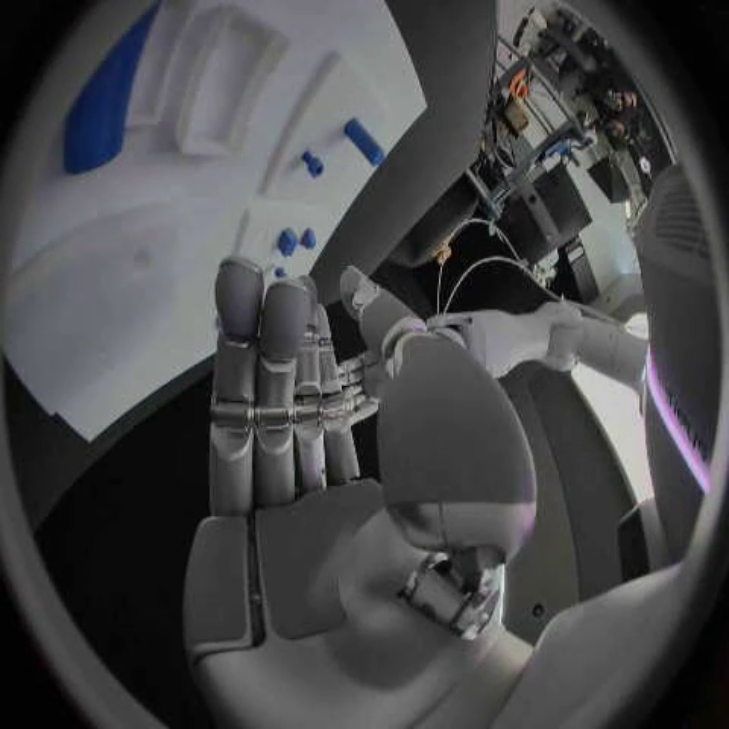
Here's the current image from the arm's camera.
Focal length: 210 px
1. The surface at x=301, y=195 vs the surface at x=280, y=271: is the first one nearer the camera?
yes
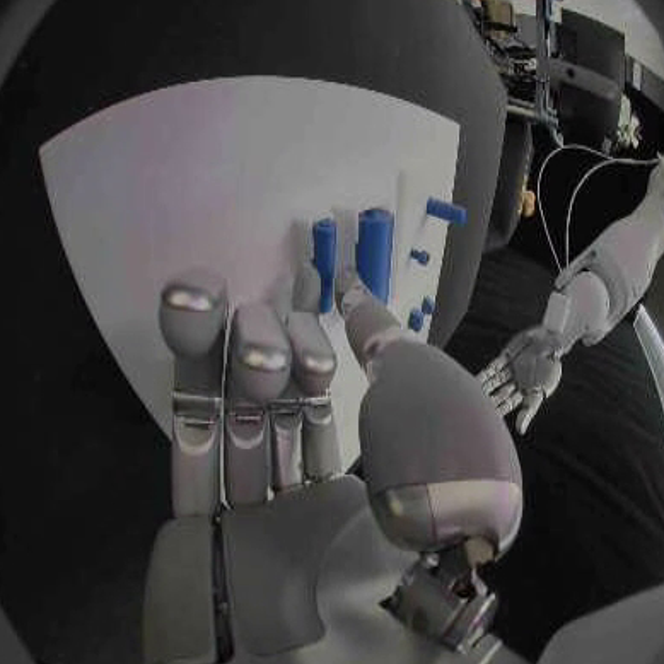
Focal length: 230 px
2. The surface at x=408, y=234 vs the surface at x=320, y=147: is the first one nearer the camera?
no
